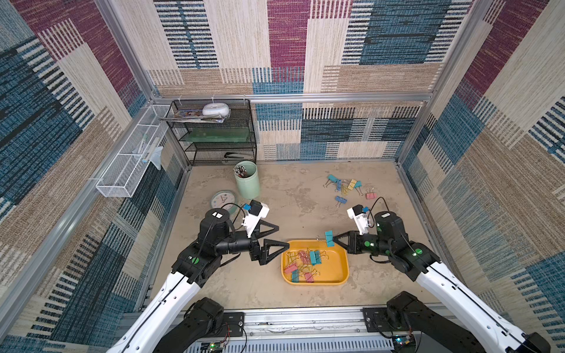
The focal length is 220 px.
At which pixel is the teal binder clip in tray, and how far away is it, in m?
(295, 273), 0.836 m
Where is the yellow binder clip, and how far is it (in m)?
(292, 256), 0.878 m
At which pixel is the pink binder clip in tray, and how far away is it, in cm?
(289, 269), 84.4 cm
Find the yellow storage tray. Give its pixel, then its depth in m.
(295, 244), 0.923 m
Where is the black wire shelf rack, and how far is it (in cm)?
(209, 132), 102.2 cm
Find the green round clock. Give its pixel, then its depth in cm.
(220, 198), 104.4 cm
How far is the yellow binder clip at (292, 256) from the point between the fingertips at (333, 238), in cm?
21.3
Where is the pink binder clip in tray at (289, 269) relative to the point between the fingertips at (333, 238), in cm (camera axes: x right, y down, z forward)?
-14.4, 14.1, 9.7
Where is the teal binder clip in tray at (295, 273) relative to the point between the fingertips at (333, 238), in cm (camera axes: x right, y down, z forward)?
-12.2, 15.3, 9.0
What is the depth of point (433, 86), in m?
0.94
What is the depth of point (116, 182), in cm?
70.5
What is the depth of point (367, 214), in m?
0.69
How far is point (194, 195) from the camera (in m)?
1.10
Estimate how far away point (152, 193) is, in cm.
95.9
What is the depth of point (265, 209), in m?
0.58
